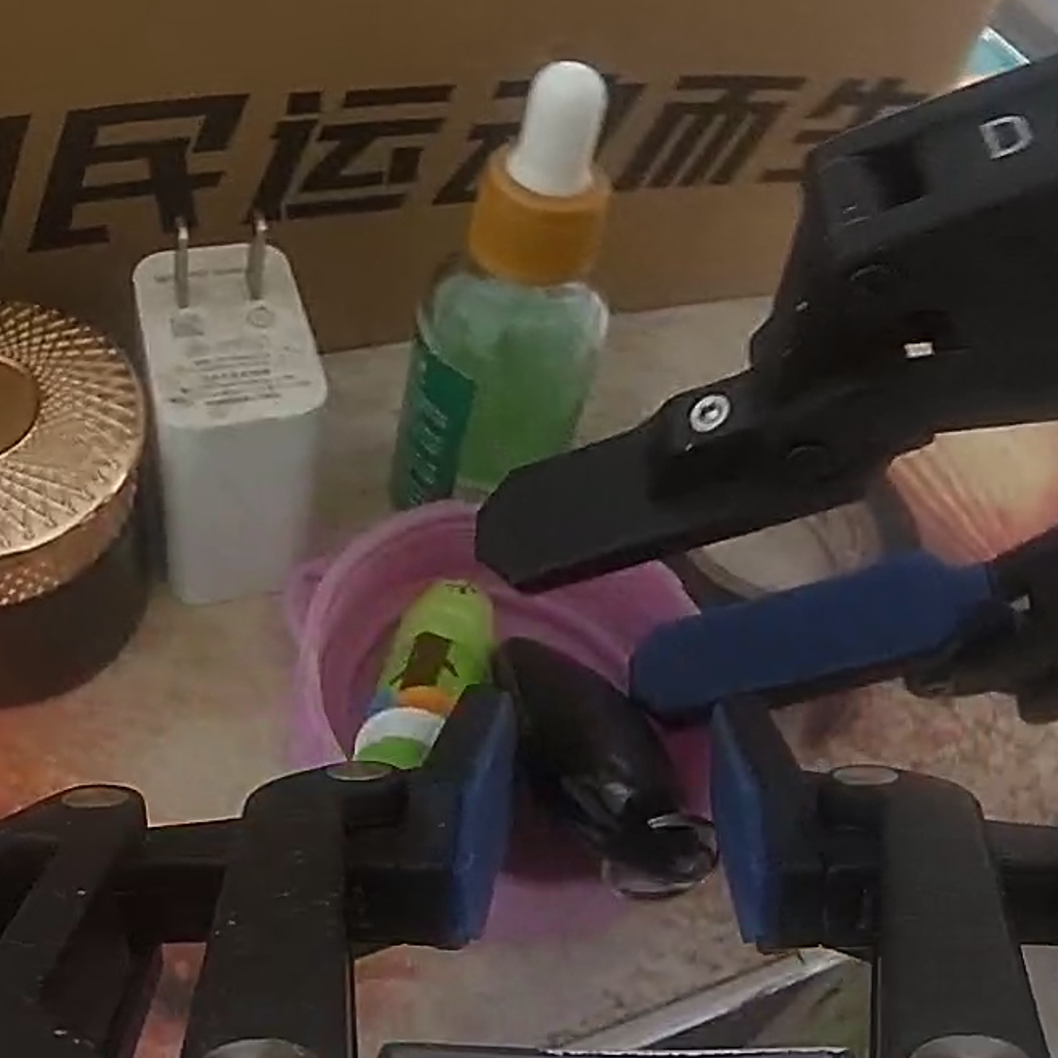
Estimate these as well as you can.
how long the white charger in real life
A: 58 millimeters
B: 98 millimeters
A
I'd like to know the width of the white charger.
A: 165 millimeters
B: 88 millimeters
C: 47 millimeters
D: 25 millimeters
D
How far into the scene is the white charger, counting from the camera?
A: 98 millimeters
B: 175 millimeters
B
